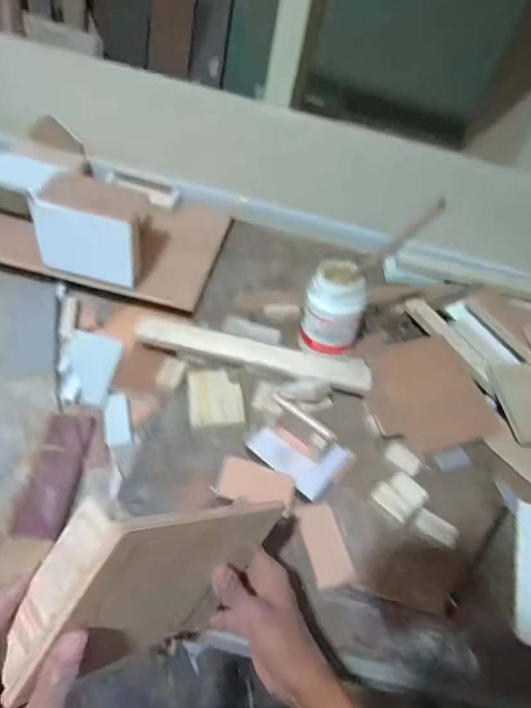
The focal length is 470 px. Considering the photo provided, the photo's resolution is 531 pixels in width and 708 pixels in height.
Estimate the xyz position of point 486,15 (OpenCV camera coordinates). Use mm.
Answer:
(483, -737, 1032)

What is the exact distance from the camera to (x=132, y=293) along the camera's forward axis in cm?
70.5

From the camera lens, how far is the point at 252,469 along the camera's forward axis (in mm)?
536

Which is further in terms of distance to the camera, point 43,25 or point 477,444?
point 43,25

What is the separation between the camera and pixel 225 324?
0.701 meters

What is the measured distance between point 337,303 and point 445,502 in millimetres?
282

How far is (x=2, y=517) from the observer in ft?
1.742

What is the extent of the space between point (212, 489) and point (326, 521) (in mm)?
132

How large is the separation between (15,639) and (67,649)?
1.49 inches

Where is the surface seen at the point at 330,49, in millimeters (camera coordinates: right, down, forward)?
(196, -916, 1426)

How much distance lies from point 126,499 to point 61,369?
0.764 feet

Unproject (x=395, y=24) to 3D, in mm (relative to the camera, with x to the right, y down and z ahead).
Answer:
(343, -867, 1247)

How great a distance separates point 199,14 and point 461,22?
1673 millimetres

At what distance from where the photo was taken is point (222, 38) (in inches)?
88.01

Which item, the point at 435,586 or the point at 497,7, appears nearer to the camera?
the point at 435,586

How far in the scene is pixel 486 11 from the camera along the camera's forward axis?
1030 mm

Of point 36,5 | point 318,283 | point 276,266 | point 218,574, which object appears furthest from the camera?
point 36,5

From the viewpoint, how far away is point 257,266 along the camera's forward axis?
0.817 meters

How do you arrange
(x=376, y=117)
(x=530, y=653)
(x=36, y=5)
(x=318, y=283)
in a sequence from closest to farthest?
(x=530, y=653), (x=318, y=283), (x=376, y=117), (x=36, y=5)

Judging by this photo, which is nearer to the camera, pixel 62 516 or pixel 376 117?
pixel 62 516

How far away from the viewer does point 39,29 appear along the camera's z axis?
2155 mm

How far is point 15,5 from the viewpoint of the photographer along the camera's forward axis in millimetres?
2092

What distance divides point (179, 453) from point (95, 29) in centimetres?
239.5
